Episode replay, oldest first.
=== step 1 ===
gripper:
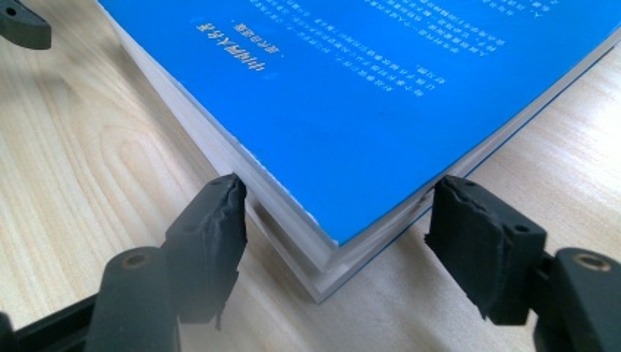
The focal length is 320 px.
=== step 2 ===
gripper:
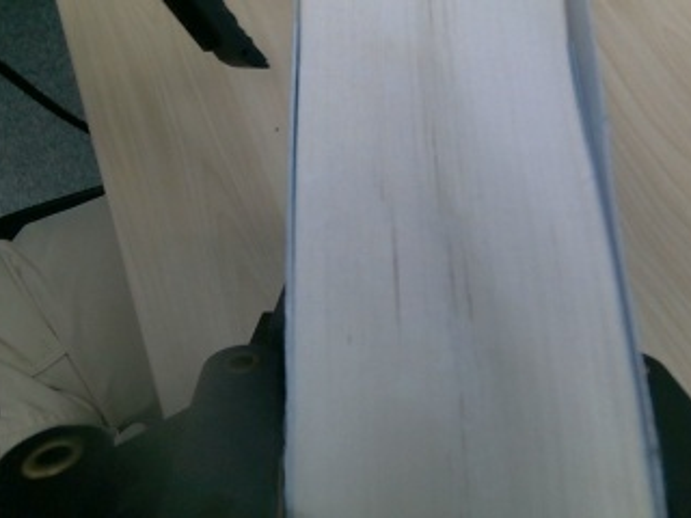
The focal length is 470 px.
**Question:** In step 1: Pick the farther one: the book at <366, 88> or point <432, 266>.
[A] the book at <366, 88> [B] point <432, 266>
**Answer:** B

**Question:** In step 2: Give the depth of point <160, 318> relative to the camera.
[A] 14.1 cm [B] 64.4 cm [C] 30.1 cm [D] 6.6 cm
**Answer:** C

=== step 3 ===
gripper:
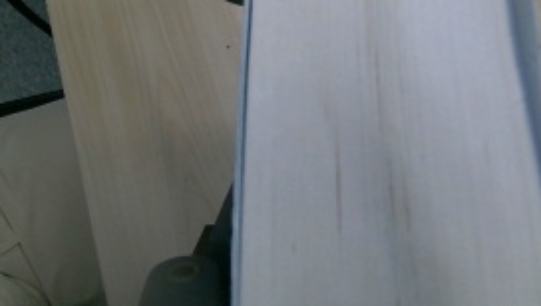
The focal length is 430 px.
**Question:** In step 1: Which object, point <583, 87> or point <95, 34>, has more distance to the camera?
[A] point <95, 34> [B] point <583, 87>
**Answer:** A

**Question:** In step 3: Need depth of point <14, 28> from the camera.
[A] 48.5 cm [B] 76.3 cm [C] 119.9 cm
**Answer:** C

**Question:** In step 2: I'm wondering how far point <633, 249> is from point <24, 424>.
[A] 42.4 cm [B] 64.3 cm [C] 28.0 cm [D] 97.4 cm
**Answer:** A

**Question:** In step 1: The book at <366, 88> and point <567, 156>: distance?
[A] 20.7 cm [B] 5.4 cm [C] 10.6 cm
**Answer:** C

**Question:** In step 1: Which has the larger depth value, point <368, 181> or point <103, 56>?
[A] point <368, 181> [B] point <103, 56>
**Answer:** B

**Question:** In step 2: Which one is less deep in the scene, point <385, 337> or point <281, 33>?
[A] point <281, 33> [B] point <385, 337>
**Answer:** B

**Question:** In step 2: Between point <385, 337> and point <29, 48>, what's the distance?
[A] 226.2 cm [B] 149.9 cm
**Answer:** B

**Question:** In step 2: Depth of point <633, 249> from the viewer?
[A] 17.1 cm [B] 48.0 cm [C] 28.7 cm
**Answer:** C

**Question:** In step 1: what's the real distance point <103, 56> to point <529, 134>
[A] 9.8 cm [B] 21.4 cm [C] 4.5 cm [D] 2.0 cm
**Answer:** B

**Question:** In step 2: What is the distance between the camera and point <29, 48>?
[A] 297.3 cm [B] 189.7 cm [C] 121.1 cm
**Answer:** C

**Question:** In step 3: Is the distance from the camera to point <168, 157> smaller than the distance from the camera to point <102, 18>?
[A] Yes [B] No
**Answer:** A

